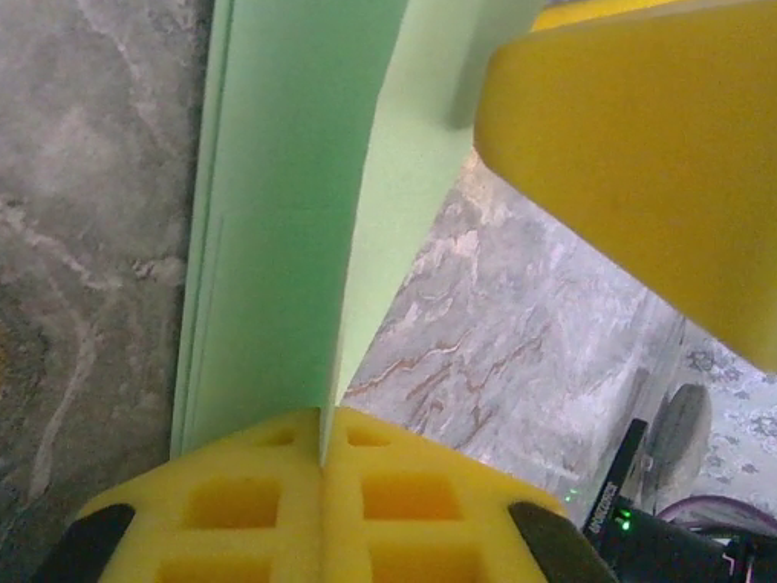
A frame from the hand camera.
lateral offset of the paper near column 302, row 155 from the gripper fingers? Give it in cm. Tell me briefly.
Maybe 0.2cm to the left.

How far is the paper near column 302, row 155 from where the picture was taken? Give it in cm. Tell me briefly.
About 8.0cm from the camera.

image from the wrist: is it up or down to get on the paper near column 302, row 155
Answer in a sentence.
I'd say up.

